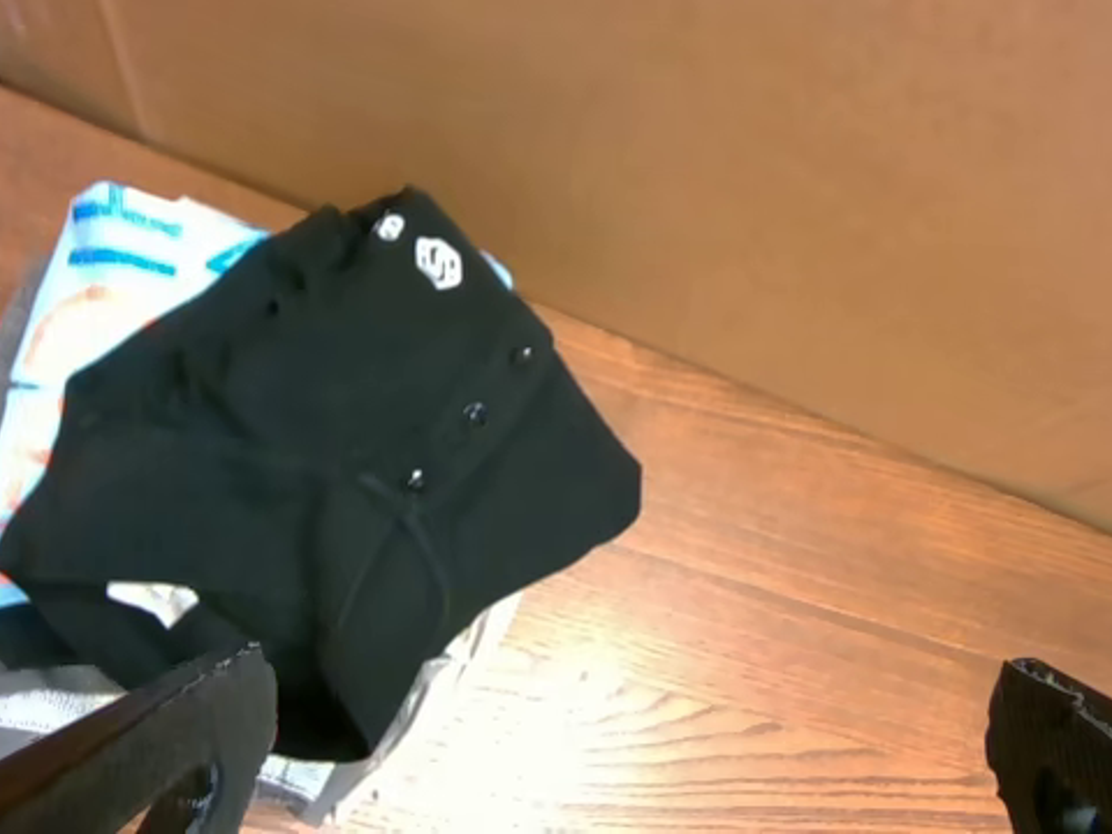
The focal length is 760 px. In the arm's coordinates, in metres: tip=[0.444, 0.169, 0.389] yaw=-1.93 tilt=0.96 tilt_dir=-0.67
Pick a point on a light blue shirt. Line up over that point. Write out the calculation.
Light blue shirt: at (89, 267)
Where the gripper would land: (393, 740)
Offset right in the image ~ -0.152 m
Offset up in the image ~ 0.185 m
Image right, in the arm's axes = (cos(yaw), sin(yaw)) = (cos(-1.93), sin(-1.93)) = (-0.352, -0.936)
Image up, in the arm's axes = (-sin(yaw), cos(yaw)) = (0.936, -0.352)
Move = offset right * image right + offset up * image up = -0.152 * (-0.352, -0.936) + 0.185 * (0.936, -0.352) = (0.227, 0.077) m
New position = tip + move = (0.444, 0.169) + (0.227, 0.077) = (0.671, 0.246) m
Distance to move = sqrt(0.227**2 + 0.077**2) = 0.240 m
Lined up to begin with (within 0.02 m)? 0.240 >= 0.02, so no
